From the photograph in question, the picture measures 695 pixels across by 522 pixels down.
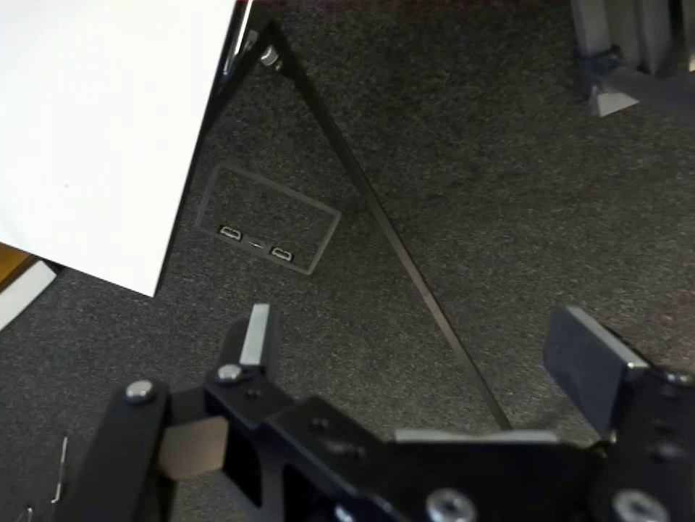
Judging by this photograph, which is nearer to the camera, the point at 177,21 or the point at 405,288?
the point at 177,21

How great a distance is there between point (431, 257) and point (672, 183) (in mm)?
579

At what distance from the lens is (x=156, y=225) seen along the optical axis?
469 mm

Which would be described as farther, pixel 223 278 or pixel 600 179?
pixel 223 278

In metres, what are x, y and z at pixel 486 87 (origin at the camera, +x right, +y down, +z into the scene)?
(0.305, -0.383, 1.119)

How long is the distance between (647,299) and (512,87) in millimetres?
709

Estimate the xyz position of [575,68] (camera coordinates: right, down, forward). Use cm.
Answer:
(48.6, -41.2, 110.0)

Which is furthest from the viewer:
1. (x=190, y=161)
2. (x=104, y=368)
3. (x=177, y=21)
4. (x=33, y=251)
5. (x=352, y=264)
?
(x=104, y=368)

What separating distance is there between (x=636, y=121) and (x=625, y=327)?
58.3 cm

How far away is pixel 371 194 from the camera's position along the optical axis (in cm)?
109.8

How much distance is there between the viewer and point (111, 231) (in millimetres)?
473

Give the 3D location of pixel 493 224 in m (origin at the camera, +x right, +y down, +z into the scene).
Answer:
(0.367, -0.093, 1.287)

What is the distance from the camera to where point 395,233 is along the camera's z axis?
114.9 cm

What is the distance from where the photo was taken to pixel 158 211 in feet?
1.511

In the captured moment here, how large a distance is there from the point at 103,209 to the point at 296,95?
2.499ft

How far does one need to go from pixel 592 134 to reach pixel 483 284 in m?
0.449

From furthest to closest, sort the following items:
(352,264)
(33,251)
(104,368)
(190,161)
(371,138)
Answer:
(104,368) > (352,264) > (371,138) > (33,251) > (190,161)

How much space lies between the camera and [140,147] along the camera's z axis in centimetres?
43.0

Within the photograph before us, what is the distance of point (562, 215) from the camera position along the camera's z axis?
127.4 cm

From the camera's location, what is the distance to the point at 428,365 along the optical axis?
5.018 ft

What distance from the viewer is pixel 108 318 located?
1.469 metres

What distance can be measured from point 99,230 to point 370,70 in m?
0.799

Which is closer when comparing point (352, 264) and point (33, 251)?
point (33, 251)
